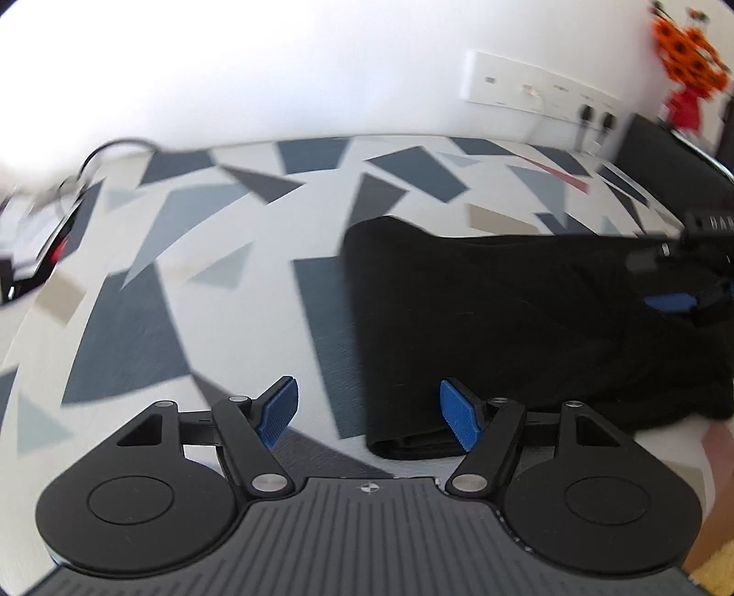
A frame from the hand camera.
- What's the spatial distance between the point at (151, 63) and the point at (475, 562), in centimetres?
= 54.0
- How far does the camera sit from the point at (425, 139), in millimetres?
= 477
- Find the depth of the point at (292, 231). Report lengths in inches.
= 11.4
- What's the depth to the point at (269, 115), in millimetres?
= 417
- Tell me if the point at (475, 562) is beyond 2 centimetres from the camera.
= yes
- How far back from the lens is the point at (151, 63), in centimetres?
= 30.5
